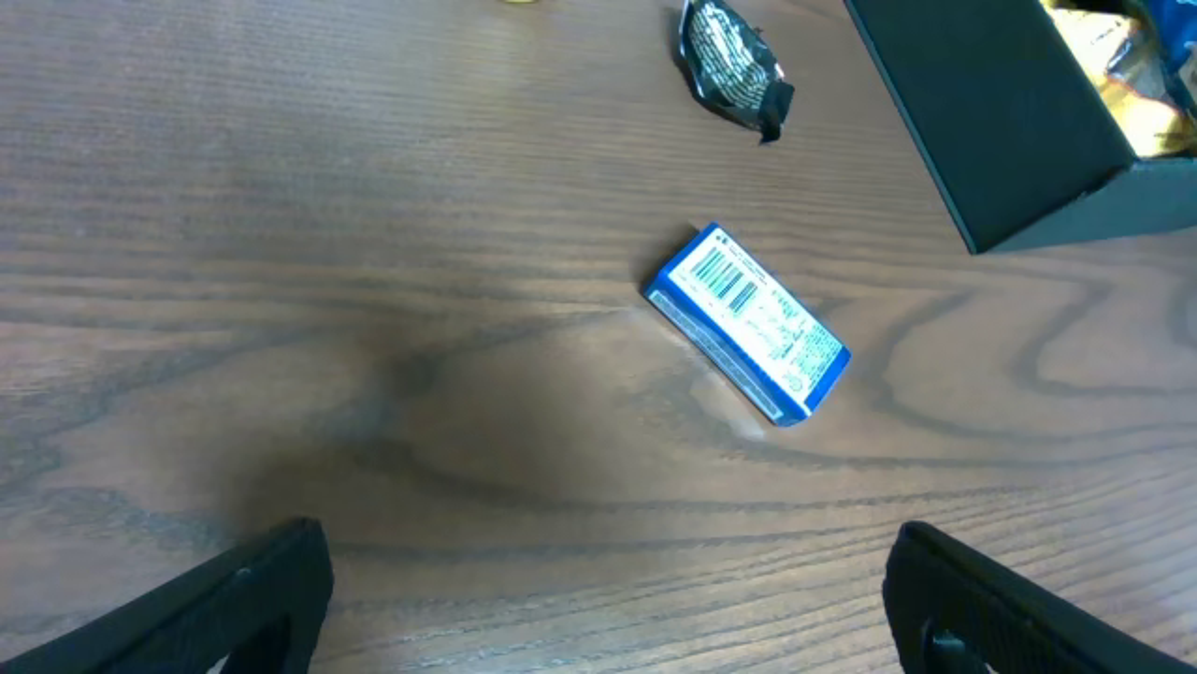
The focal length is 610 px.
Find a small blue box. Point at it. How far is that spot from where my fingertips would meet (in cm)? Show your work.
Where the fingertips would meet: at (597, 553), depth: about 9.5 cm
Small blue box: at (713, 291), depth: about 22.6 cm
Ahead = object depth - fingertip depth = 22.6 - 9.5 = 13.1 cm
Right of the fingertips: about 4.2 cm
Down from the fingertips: about -5.1 cm
Distance = sqrt(ahead^2 + right^2 + down^2) = sqrt(13.1^2 + 4.2^2 + (-5.1)^2) = 14.7 cm
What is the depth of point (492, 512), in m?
0.194
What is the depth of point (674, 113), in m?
0.285
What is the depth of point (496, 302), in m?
0.221
